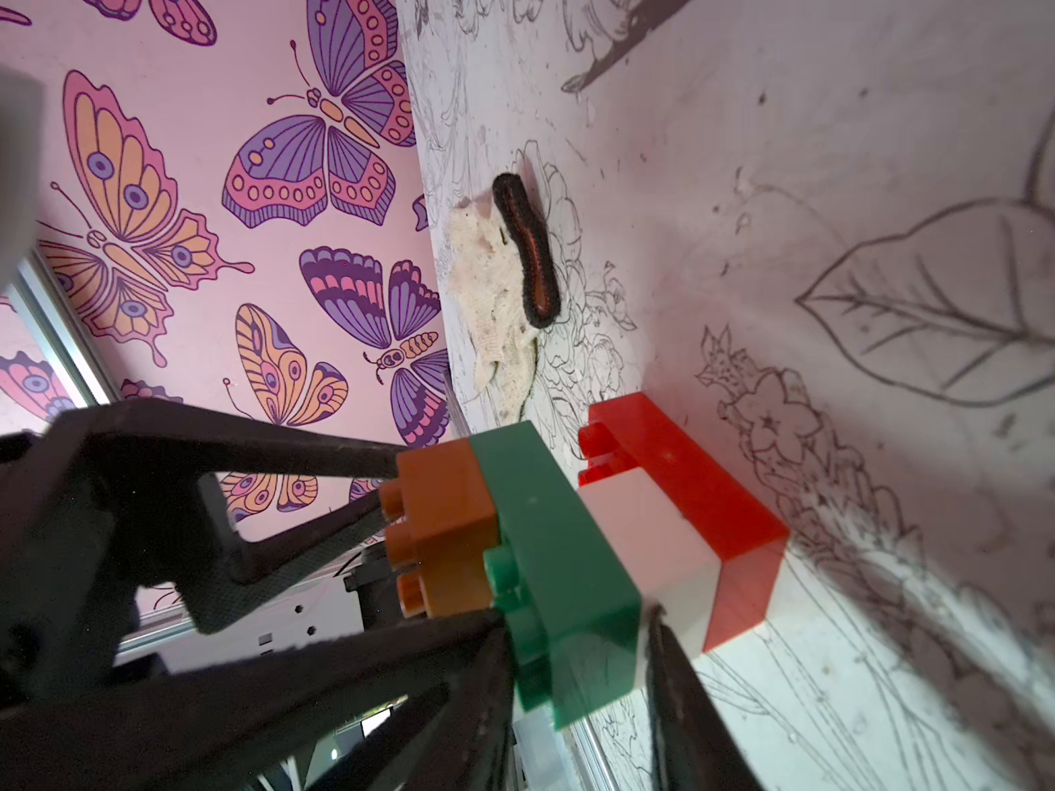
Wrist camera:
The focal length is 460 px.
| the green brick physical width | 26 millimeters. |
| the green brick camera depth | 88 millimeters. |
